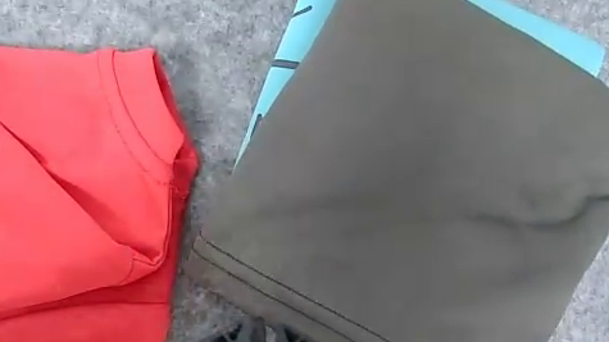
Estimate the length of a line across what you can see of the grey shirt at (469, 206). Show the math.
True span ≈ 16.8 cm
Opposite edges: (255, 109), (591, 261)
Span in the image = √((591 - 255)² + (261 - 109)²) = 369 px
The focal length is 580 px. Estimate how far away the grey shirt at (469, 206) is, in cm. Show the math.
Depth = focal length · true span / span in the image = 580 · 16.8 / 369 = 26.4 cm
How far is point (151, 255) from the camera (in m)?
0.262
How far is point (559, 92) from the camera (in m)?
0.262
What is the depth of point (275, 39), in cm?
30.7
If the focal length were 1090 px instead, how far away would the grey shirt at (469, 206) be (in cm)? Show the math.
Depth = focal length · true span / span in the image = 1090 · 16.8 / 369 = 49.6 cm
